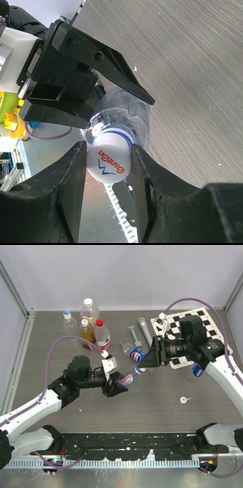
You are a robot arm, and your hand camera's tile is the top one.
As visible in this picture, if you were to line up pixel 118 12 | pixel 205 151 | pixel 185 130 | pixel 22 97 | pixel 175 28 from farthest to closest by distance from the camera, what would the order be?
1. pixel 118 12
2. pixel 175 28
3. pixel 185 130
4. pixel 205 151
5. pixel 22 97

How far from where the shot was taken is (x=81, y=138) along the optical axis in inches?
24.36

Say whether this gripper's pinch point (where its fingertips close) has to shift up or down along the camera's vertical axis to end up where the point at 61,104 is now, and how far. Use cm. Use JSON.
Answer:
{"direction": "up", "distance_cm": 3.7}

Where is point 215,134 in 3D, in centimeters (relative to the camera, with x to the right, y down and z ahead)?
(15.8, 2.3, 37.4)

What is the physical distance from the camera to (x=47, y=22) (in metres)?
0.745

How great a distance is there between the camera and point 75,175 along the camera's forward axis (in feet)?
0.328

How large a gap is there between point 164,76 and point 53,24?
0.991 ft

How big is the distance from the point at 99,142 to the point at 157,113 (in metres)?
0.337

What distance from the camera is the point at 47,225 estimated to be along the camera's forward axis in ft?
0.202

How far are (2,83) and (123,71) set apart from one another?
12.9cm

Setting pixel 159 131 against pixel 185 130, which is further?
pixel 159 131

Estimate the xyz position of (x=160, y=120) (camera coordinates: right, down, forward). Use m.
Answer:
(0.079, -0.002, 0.449)

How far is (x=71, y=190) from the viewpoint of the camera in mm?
91

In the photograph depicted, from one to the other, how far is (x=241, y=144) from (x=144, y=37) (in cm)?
30.0

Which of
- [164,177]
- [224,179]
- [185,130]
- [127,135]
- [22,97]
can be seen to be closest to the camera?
[164,177]

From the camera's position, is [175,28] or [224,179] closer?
[224,179]

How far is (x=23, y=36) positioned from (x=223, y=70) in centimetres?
31.8

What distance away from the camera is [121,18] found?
0.546m

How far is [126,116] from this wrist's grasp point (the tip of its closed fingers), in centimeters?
3.2

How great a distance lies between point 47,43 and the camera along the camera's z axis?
18.8 centimetres

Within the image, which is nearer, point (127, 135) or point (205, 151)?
point (127, 135)

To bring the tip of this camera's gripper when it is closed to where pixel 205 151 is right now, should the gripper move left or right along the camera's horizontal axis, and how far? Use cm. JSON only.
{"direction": "right", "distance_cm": 15.4}

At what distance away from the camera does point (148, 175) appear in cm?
8.8

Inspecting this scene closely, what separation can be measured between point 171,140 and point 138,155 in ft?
1.067

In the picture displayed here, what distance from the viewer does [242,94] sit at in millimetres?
351

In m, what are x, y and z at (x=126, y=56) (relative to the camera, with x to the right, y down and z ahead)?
(0.011, -0.157, 0.528)

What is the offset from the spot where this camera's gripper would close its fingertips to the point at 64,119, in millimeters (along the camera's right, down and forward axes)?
(-52, -20, 82)
